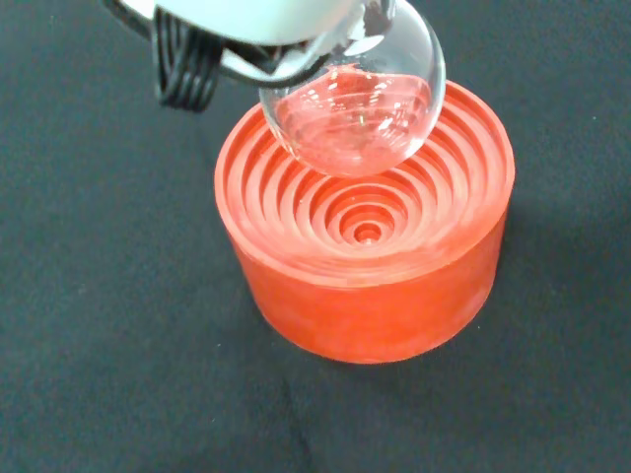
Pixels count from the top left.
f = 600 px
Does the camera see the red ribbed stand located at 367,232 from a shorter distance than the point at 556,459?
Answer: no
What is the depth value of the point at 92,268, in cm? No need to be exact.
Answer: 24 cm
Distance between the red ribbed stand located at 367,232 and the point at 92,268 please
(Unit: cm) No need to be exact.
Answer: 11 cm
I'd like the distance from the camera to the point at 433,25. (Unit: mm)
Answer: 314 mm
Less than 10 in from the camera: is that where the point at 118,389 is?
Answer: yes
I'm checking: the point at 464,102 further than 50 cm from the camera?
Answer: no
